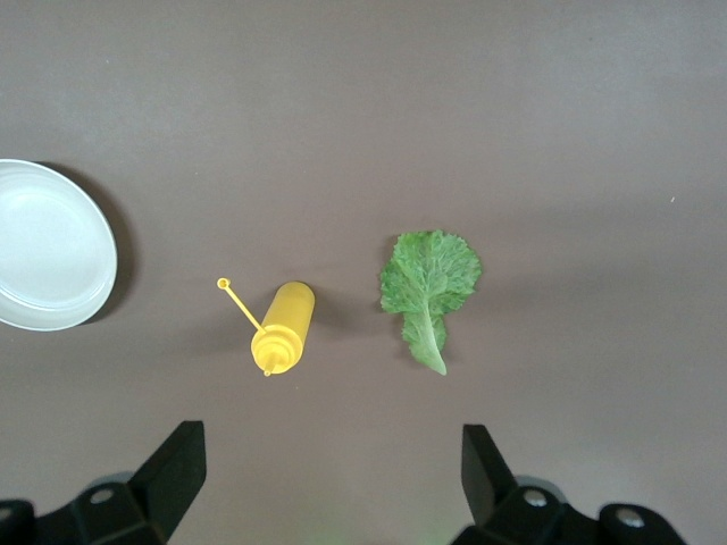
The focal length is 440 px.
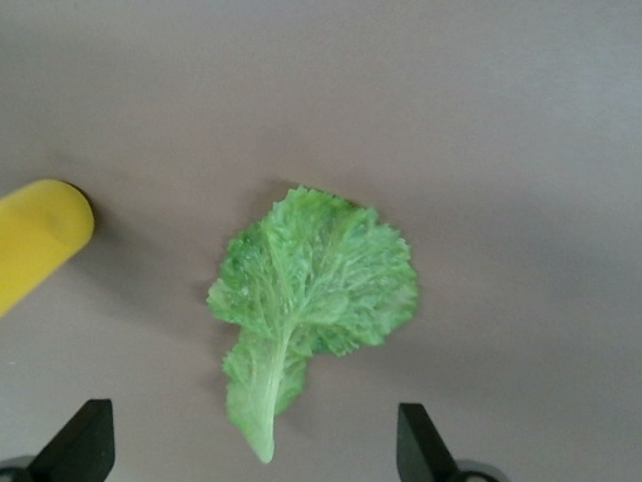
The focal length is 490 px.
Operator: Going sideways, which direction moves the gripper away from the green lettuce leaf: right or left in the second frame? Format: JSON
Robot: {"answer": "left"}
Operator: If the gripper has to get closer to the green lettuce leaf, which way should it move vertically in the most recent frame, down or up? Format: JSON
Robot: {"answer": "up"}
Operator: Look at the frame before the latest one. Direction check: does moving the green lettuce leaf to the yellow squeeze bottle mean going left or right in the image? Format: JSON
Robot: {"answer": "left"}
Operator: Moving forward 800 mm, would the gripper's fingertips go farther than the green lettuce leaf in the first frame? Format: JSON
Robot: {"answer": true}
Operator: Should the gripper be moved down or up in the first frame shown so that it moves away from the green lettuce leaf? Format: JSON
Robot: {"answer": "down"}
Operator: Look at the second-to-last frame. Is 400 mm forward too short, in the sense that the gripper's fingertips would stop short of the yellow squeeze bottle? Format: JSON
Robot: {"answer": false}
